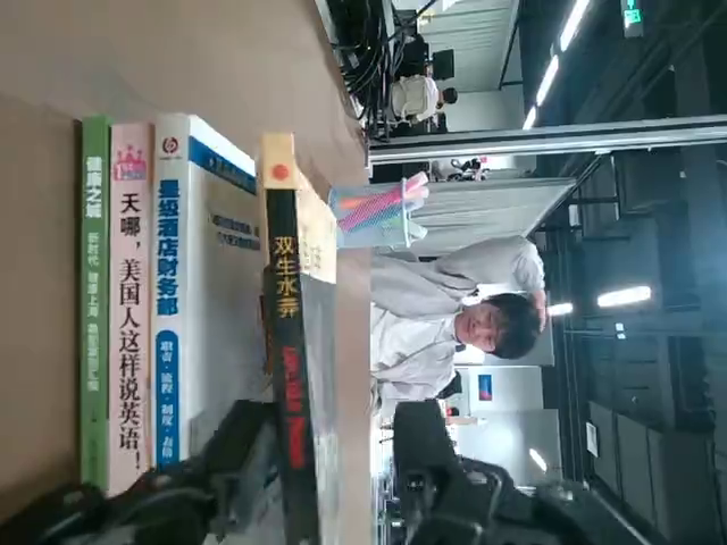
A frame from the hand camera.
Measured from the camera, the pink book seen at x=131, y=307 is 159 millimeters away.
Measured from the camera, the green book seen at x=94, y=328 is 160 millimeters away.
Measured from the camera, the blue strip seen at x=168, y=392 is 155 millimeters away.
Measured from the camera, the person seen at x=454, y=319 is 1335 millimeters away.
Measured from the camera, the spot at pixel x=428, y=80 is 4563 millimeters away.
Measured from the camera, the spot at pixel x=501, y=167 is 5409 millimeters away.
